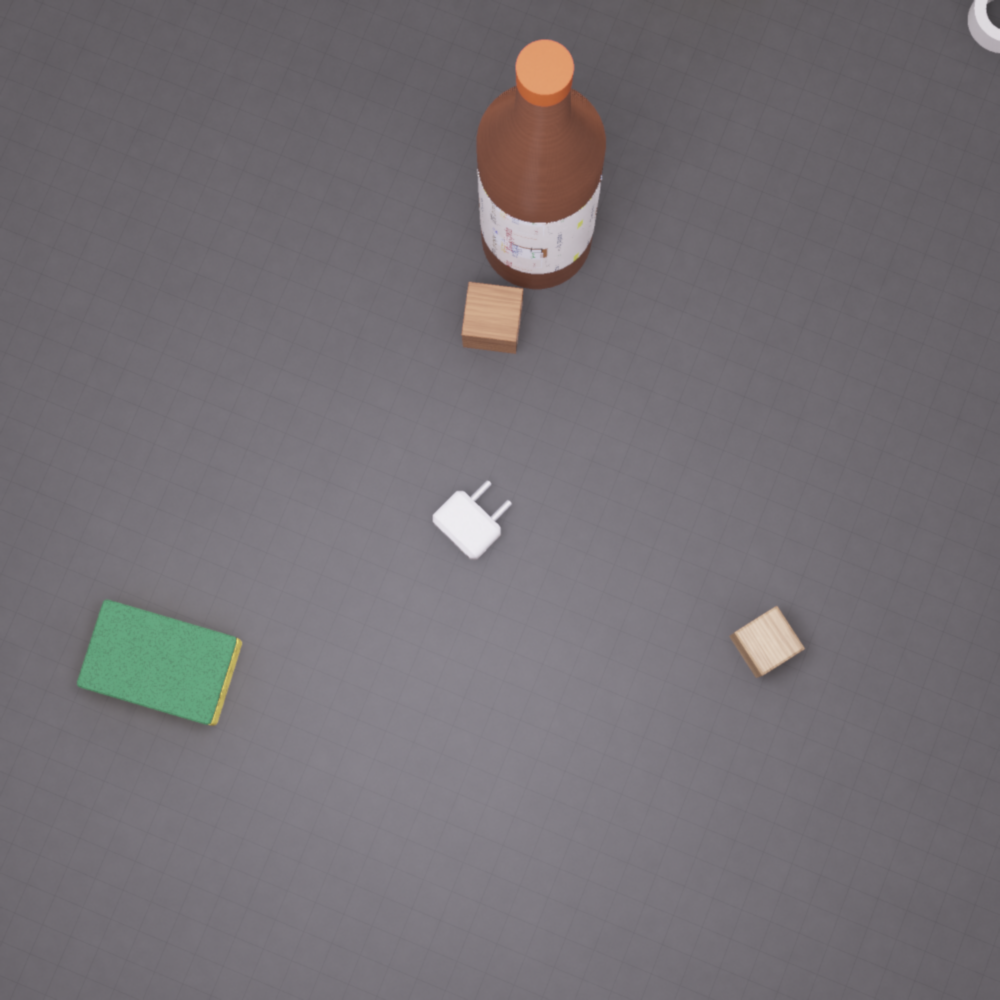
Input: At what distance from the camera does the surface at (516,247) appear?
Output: 115.5 cm or so.
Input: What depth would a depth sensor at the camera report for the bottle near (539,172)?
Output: Roughly 103.7 cm.
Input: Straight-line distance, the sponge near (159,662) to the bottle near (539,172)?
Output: 40.5 cm
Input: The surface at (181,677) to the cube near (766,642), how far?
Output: About 37.8 cm, straight-line.
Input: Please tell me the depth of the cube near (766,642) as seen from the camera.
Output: Close to 117.5 cm.
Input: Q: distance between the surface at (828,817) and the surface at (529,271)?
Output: approx 40.8 cm
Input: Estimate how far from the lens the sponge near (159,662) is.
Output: The camera is 118.0 cm from the sponge near (159,662).
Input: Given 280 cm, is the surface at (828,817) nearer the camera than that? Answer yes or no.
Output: Yes
